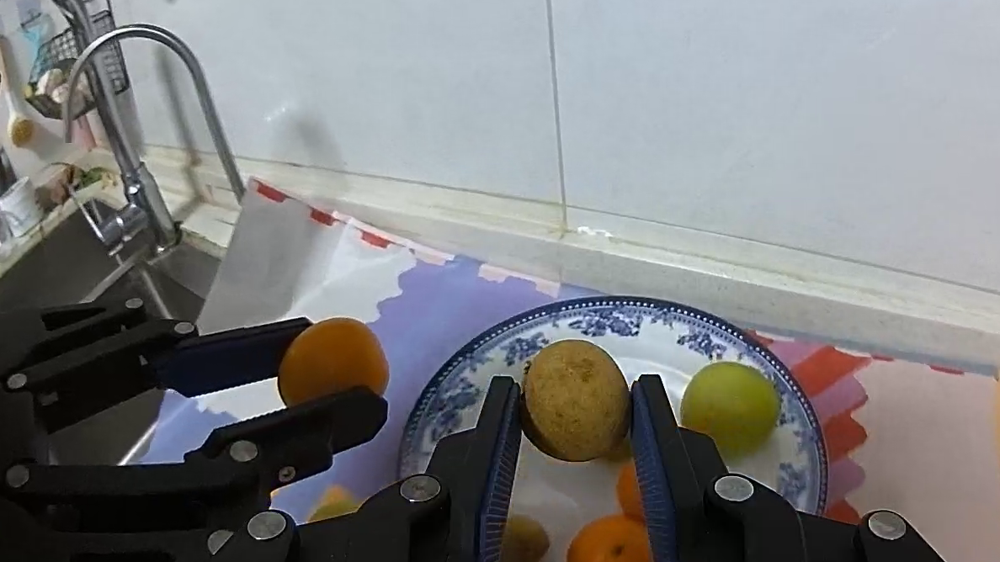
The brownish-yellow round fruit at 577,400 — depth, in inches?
4.2 in
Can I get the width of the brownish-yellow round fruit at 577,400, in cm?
2.4 cm
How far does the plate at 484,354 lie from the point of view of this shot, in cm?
29.9 cm
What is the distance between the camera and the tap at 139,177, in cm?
42.2 cm
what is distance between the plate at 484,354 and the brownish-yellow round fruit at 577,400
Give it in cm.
20.2 cm
